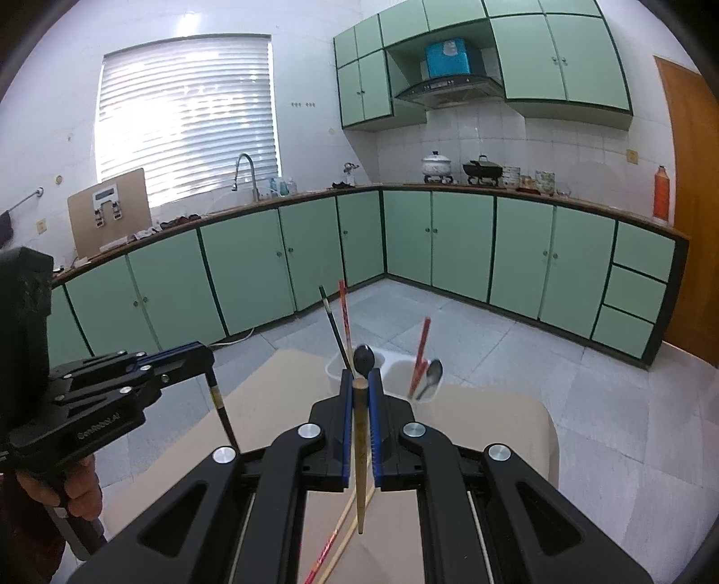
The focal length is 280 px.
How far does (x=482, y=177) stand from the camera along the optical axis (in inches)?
61.06

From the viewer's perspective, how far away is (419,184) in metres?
1.78

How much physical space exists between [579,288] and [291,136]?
2269 mm

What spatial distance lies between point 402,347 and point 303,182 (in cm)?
156.8

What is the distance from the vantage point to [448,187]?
1552 mm

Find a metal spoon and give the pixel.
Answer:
(430, 376)

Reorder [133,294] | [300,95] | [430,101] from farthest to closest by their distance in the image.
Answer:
[300,95] > [430,101] > [133,294]

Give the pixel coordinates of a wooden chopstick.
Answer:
(359, 463)

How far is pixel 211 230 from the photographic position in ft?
4.22

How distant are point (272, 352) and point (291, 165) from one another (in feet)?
4.86

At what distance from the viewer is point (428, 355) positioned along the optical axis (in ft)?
4.39

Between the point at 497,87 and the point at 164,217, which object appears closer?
the point at 497,87

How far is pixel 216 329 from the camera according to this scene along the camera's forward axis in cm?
147.2

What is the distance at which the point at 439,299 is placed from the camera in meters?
1.87

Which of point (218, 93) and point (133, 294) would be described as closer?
point (133, 294)

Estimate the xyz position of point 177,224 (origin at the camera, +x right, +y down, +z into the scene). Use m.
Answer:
(-0.984, -0.442, 1.210)

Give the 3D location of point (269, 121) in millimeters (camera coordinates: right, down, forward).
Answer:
(-704, -1441, 1722)

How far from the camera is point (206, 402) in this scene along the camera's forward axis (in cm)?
110.4

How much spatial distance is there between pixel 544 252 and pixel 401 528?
4.839 ft
